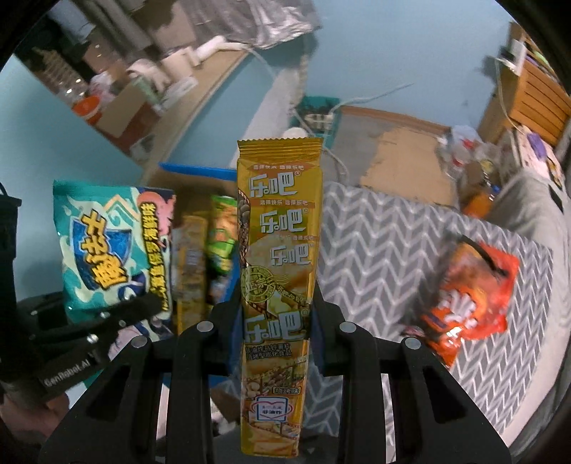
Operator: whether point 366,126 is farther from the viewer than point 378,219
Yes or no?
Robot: yes
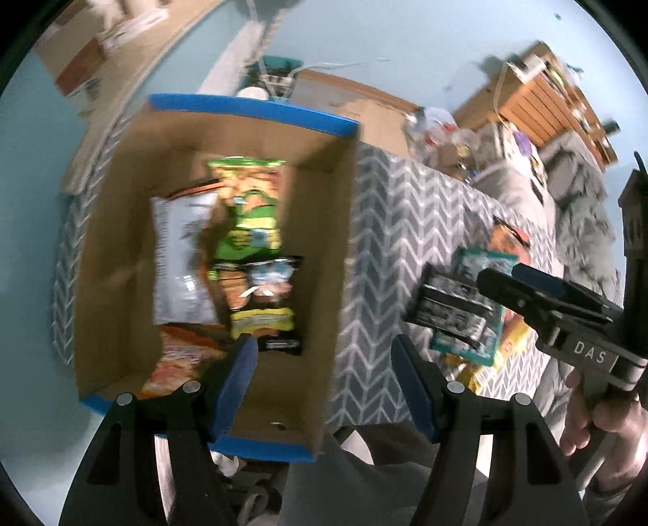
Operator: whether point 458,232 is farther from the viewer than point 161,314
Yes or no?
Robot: yes
